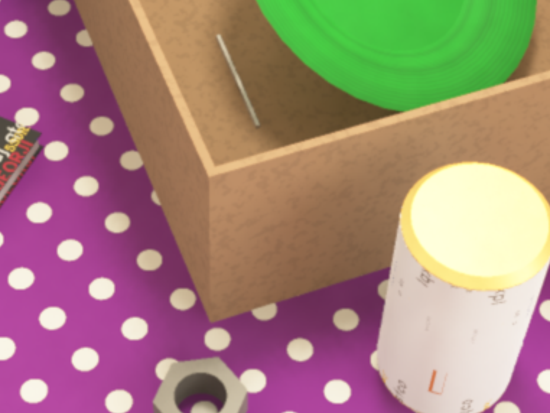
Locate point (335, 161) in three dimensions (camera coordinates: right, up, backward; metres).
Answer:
(0.027, 0.020, -0.643)

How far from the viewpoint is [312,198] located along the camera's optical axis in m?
0.660

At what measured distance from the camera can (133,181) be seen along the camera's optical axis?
0.764 metres

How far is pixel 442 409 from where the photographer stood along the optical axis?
0.674 meters

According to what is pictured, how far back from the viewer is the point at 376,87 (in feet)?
2.424

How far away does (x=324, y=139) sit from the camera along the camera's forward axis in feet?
2.069

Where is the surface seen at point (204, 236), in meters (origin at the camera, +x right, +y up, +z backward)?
(-0.033, -0.014, -0.665)

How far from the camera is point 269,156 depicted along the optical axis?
0.624 meters

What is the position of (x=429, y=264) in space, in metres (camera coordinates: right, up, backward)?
(0.064, -0.024, -0.594)

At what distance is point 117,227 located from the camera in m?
0.746

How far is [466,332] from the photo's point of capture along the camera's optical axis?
0.617 meters

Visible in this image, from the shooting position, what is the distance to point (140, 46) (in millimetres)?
681
